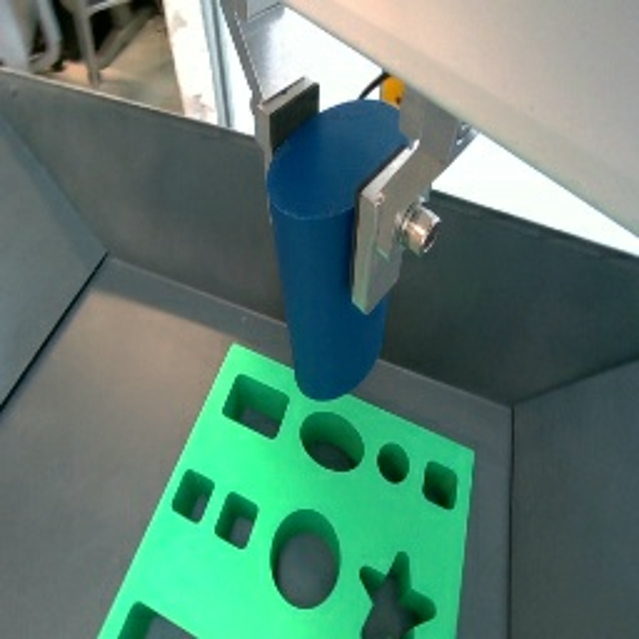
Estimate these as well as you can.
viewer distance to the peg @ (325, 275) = 14 cm.
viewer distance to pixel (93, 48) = 212 cm.
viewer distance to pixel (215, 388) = 35 cm.
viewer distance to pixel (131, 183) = 42 cm.
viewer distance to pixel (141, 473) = 37 cm.
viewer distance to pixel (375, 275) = 13 cm.
